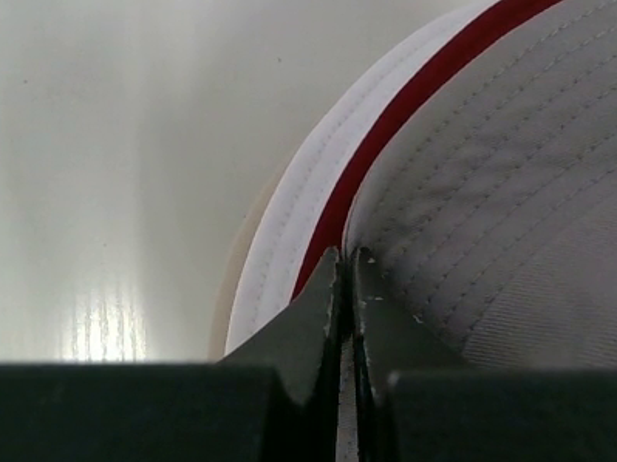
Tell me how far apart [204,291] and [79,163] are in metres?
0.077

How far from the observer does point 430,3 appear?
12.52 inches

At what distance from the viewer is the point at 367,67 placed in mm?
306

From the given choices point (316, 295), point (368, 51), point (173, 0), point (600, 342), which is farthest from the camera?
point (368, 51)

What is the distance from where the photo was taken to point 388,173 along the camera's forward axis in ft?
0.482

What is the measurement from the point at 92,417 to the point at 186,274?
24.5cm

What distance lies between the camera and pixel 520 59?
150mm

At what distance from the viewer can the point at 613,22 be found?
153 mm

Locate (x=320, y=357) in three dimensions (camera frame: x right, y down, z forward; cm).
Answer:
(0.2, 1.7, 8.3)

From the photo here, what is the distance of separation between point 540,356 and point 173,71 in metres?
0.195

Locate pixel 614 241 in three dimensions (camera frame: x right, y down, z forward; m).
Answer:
(0.079, 0.003, 0.152)

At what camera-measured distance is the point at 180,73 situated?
0.880 feet

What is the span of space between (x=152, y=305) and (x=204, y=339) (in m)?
0.029

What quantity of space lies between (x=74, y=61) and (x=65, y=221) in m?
0.066

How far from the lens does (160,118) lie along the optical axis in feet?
0.873

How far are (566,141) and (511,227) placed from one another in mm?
28

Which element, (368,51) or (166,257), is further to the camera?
(368,51)

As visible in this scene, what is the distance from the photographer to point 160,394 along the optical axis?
0.035 metres

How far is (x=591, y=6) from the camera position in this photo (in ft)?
0.500

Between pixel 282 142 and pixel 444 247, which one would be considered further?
pixel 282 142

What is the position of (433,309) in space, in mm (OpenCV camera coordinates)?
(30, 19, 146)

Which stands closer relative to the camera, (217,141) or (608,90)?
(608,90)

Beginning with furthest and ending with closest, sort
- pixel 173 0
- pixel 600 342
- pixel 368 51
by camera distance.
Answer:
pixel 368 51
pixel 173 0
pixel 600 342
